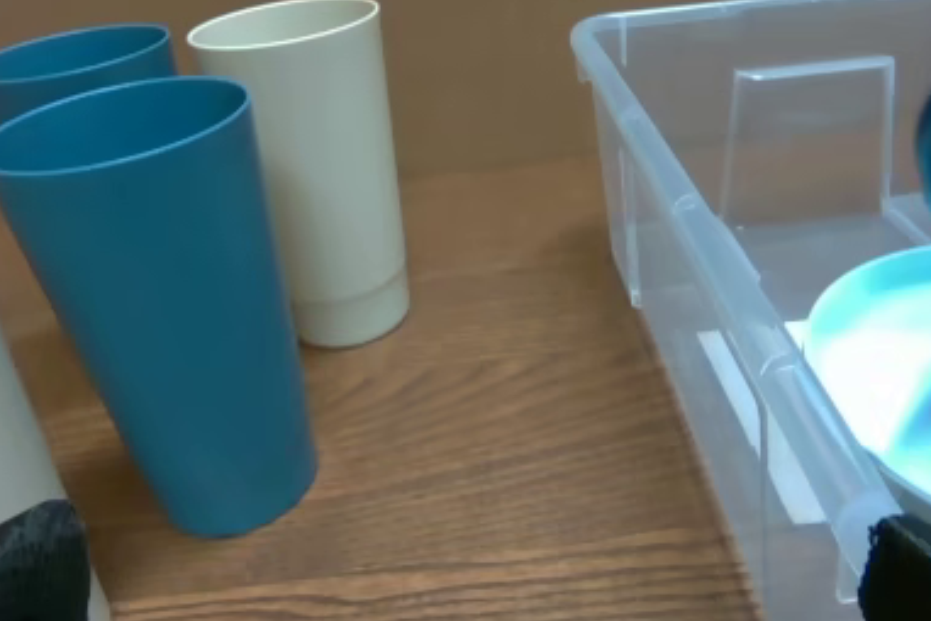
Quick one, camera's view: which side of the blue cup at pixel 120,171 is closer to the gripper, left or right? Right.
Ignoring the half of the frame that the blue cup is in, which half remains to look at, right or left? Right.
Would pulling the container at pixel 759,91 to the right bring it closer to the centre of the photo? No.
